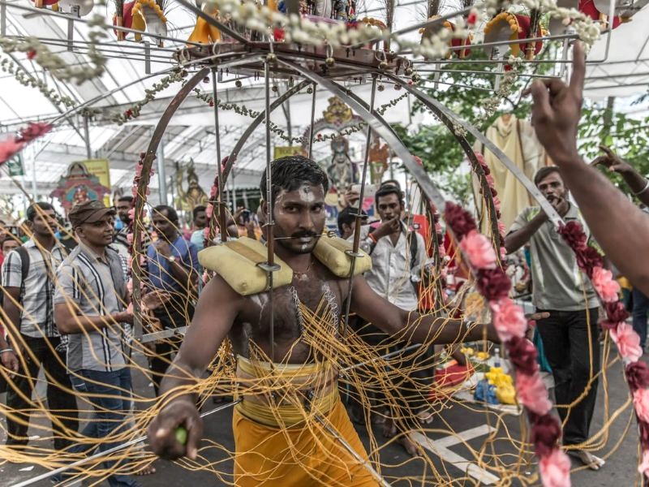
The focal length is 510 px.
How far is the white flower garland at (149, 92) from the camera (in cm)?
194.6
